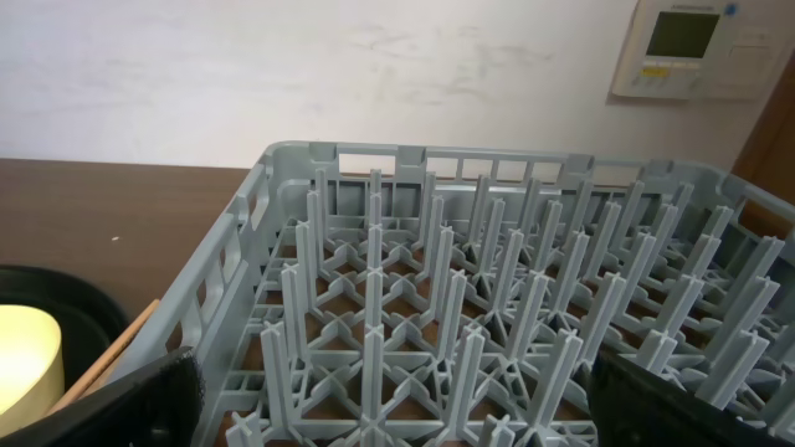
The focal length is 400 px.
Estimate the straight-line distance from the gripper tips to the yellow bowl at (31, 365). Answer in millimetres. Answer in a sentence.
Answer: The separation between the fingertips and the yellow bowl measures 264 mm.
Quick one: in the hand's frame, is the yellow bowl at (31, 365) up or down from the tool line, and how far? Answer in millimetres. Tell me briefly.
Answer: Go 106 mm down.
